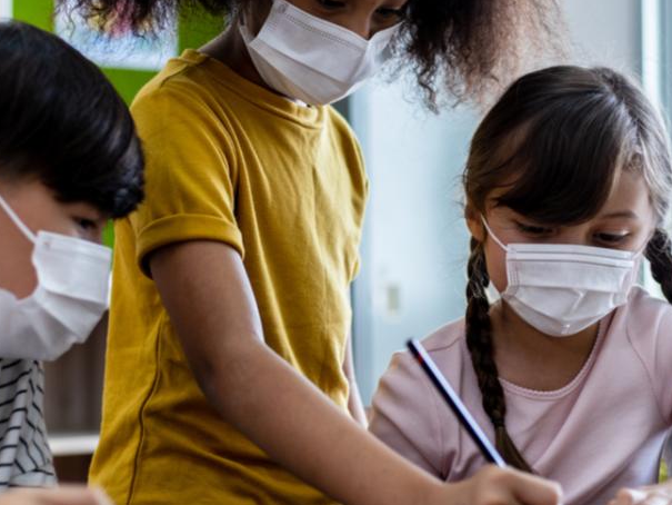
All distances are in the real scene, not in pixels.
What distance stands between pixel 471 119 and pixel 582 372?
2216 millimetres

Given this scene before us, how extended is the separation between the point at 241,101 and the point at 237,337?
30 centimetres

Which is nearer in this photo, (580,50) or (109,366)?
(109,366)

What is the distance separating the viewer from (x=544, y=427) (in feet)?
4.32

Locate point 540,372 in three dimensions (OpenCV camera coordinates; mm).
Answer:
(211, 123, 1361)

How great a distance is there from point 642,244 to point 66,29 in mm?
651

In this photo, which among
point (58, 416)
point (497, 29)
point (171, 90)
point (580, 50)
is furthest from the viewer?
point (58, 416)

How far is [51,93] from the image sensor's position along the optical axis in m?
1.02

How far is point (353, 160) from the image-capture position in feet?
4.77

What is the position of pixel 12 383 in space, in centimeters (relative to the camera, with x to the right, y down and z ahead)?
(-27, 11, 109)

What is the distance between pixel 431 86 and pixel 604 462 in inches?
19.3

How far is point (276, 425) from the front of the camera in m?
1.01

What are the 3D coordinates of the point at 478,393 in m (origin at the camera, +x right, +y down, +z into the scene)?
(0.14, 0.14, 1.34)

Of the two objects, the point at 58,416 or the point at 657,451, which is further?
the point at 58,416

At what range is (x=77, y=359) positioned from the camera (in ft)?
9.30

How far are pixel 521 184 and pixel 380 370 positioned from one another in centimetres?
226

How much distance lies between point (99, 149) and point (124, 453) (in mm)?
320

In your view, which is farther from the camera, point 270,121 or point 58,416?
point 58,416

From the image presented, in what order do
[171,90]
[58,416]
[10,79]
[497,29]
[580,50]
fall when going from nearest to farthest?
[10,79], [171,90], [497,29], [580,50], [58,416]

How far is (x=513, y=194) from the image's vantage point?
1345 mm

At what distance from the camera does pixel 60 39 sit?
110cm

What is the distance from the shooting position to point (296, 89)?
1283 millimetres

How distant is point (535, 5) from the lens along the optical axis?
59.6 inches
